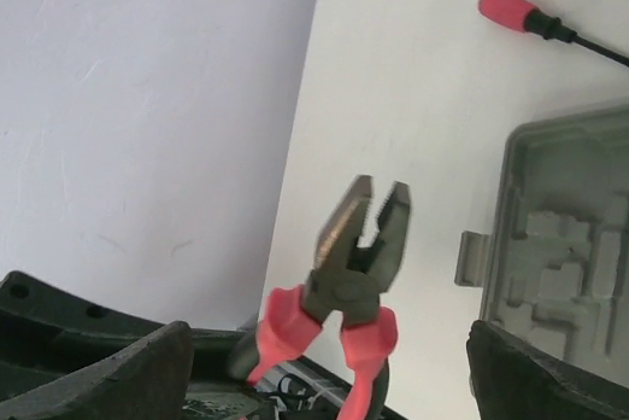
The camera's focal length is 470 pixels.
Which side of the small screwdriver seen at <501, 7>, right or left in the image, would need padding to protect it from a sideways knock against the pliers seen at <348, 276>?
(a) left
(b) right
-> a
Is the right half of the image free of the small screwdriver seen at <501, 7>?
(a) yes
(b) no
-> b
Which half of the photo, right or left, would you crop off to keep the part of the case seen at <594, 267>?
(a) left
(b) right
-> a
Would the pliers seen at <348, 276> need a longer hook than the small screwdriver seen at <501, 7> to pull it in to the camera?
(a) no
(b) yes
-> a
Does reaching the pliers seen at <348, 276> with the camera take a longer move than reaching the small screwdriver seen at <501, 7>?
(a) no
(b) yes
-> a
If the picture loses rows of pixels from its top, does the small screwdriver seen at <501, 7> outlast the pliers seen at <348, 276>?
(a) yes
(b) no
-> b
